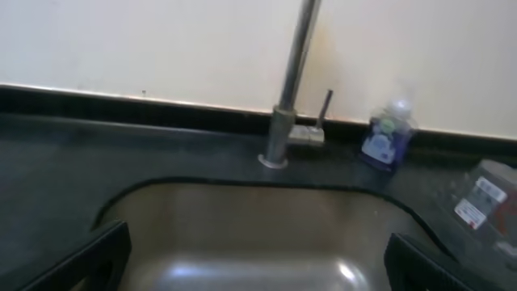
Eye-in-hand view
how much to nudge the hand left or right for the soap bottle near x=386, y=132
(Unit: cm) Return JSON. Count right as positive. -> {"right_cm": 20.5}
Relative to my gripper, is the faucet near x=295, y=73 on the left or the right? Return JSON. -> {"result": "right"}
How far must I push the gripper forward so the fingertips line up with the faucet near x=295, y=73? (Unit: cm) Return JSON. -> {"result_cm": 28.5}
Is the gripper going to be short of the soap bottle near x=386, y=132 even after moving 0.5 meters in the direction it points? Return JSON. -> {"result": false}
